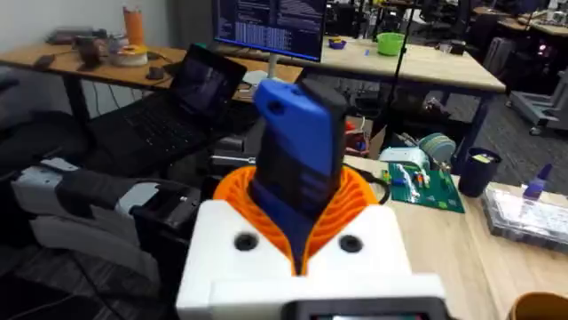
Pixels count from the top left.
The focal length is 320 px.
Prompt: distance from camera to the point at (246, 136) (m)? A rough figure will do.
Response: 1.65 m

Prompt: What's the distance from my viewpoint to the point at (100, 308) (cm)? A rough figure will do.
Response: 142 cm

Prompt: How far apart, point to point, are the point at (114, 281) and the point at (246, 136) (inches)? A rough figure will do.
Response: 36 in

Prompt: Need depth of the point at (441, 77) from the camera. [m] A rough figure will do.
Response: 2.33 m

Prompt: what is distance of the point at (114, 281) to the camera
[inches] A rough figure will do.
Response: 60 in

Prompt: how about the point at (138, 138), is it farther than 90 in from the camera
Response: no

